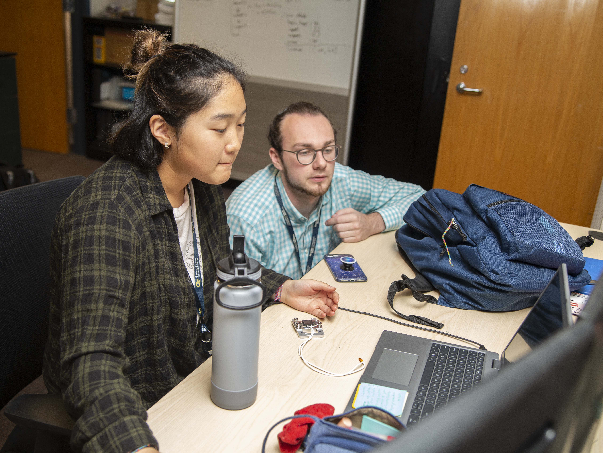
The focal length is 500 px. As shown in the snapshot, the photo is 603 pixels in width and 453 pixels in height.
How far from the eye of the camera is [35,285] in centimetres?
106

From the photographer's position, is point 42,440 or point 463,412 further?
point 42,440

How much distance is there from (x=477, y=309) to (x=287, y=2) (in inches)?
114

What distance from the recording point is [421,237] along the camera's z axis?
55.8 inches

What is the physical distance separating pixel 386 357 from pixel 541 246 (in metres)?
0.50

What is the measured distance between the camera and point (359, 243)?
63.2 inches

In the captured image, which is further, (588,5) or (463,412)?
(588,5)

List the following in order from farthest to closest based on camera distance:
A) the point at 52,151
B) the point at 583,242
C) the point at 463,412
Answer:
1. the point at 52,151
2. the point at 583,242
3. the point at 463,412

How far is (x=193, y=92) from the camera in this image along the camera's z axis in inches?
40.1

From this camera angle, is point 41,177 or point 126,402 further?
point 41,177

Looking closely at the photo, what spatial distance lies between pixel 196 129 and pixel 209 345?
0.51m

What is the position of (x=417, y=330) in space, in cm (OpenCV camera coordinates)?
(26, 23, 110)

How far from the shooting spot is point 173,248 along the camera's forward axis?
1064 mm

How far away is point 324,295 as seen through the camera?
1153mm

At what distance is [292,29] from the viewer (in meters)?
3.48

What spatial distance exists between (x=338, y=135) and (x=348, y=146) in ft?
0.34

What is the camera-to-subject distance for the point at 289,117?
5.73ft

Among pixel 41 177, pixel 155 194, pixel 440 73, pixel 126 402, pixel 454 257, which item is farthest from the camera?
pixel 41 177

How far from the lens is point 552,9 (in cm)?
275

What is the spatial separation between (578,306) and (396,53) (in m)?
2.52

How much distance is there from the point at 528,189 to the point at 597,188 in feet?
1.22

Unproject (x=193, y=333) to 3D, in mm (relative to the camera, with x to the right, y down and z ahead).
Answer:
(-252, 248, 1159)

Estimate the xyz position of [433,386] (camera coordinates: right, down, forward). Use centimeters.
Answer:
(24, 29, 88)
